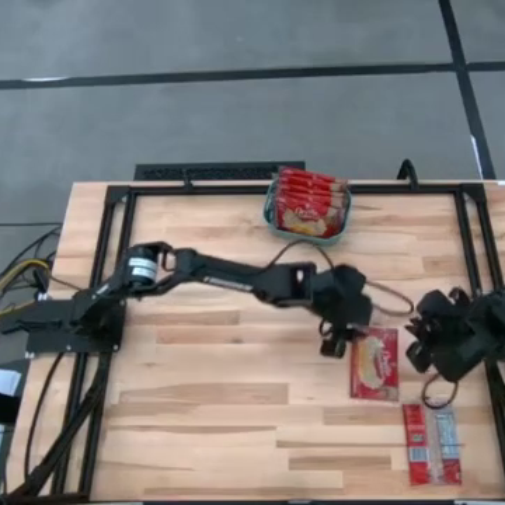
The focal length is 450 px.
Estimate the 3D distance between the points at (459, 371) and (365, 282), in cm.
27.3
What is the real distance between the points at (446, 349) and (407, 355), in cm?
10.7
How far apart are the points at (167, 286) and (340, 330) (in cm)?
36.4
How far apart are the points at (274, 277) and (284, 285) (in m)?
0.023
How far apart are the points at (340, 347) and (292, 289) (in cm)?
16.5
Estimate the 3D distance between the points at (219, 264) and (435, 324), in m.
0.393
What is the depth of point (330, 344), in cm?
88.3
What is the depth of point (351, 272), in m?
0.813
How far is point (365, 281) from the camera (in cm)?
91.7
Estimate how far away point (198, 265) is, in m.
0.728
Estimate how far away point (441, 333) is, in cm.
80.0
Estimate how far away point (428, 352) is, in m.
0.809
